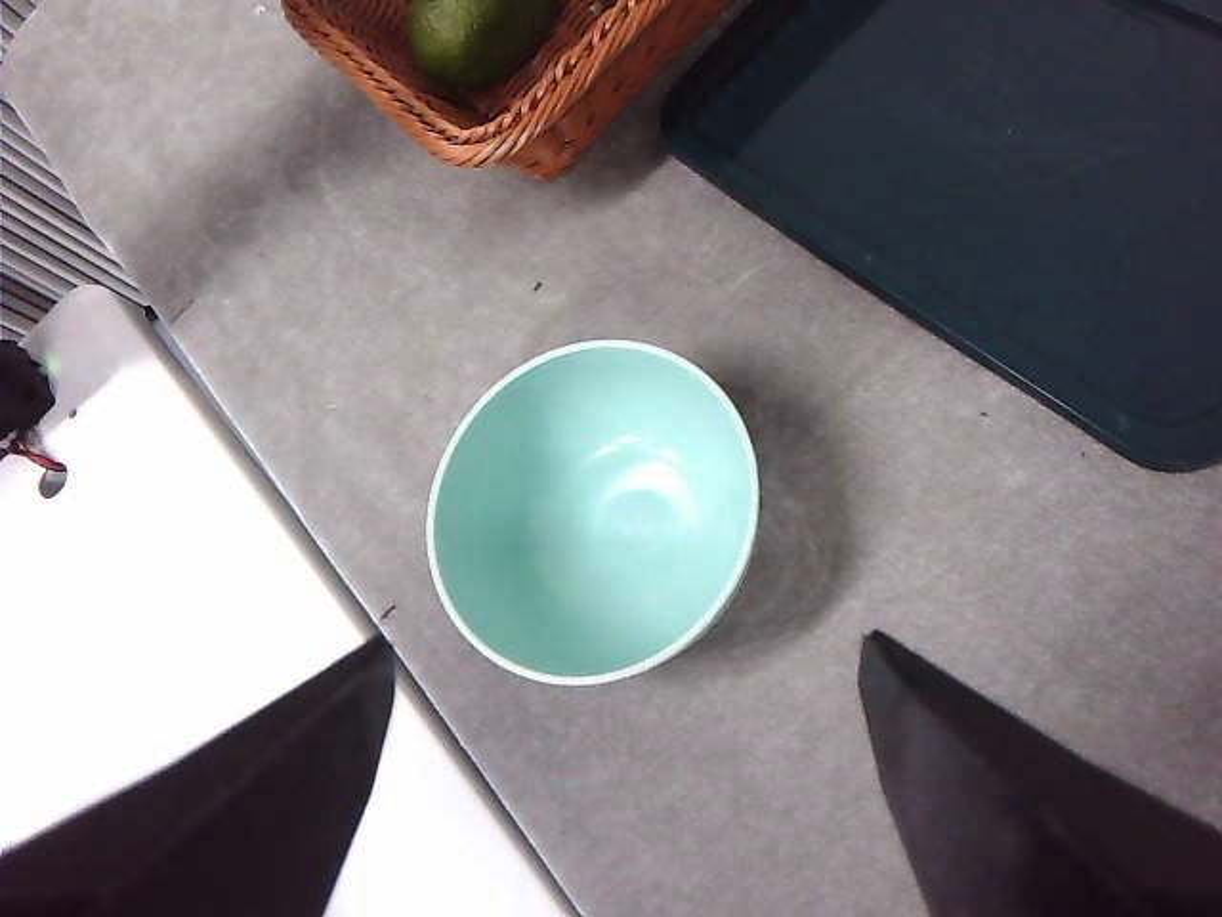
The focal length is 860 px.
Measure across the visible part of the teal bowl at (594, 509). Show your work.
Physical span ≈ 12.0 cm
Edges: (592, 342), (592, 682)
Span in the image = 682 - 342 = 340 px
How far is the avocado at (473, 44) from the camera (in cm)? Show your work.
Physical span ≈ 6.4 cm
Edges: (411, 44), (541, 44)
Span in the image = 541 - 411 = 130 px
Distance from the camera = focal length * physical span / span in the image = 860 * 6.4 / 130 = 42.3 cm
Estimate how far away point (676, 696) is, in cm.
32.0
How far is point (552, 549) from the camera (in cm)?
34.8
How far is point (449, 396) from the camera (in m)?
0.397
